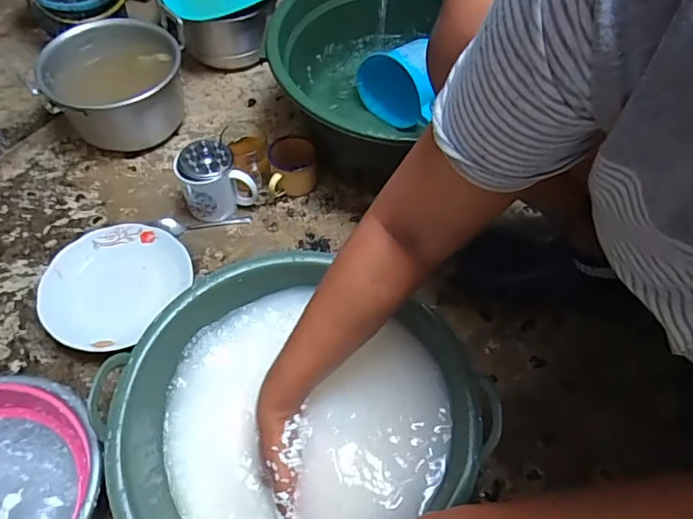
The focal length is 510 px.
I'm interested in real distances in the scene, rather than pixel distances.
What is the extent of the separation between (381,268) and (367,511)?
243mm

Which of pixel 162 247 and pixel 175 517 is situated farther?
pixel 162 247

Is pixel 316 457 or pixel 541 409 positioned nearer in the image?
pixel 316 457

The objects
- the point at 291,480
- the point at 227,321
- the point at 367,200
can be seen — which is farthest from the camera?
the point at 367,200

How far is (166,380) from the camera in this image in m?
0.564

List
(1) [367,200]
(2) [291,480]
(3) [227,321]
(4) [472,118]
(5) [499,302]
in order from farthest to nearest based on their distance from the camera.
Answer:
(1) [367,200] > (5) [499,302] > (3) [227,321] > (2) [291,480] > (4) [472,118]

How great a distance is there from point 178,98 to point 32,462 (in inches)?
23.10

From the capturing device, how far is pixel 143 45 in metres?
0.850

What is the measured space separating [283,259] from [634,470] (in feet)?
1.596

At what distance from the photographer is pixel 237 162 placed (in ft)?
2.485

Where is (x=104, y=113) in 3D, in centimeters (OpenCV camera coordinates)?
(-36.1, -21.8, 75.5)

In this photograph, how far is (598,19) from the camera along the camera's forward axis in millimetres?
215

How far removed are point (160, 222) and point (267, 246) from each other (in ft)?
0.541

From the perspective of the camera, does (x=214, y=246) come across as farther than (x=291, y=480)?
Yes

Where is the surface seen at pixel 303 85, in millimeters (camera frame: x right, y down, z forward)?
(-74, -299, 867)

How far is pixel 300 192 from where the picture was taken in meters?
0.809

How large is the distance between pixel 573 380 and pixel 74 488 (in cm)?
60.1

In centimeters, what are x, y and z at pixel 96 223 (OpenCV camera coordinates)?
(-38.4, -5.5, 77.6)

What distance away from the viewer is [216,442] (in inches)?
21.84

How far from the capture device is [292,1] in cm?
79.1

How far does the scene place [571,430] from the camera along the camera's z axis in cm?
63.2

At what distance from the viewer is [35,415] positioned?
1.829 feet

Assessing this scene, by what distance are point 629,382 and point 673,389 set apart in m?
0.048
